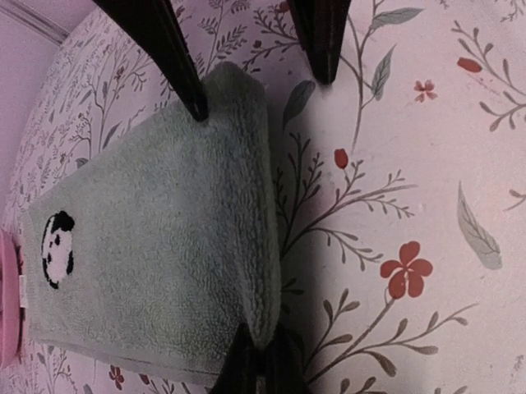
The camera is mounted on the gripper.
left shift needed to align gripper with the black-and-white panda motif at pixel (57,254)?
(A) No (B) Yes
(B)
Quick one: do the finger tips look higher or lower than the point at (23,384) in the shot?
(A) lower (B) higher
(B)
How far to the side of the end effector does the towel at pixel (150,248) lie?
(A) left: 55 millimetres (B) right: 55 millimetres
(A)
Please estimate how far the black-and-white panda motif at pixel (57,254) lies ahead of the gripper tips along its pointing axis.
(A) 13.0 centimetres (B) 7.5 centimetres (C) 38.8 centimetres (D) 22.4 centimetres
(B)
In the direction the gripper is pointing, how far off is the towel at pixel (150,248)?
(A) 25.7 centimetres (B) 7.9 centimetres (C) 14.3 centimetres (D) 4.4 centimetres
(D)
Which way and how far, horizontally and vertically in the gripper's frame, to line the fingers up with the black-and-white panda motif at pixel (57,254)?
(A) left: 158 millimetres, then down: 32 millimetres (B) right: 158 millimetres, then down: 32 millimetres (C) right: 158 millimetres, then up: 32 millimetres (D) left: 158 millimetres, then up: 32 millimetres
(A)
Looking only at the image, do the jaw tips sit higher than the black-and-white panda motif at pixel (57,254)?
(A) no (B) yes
(A)
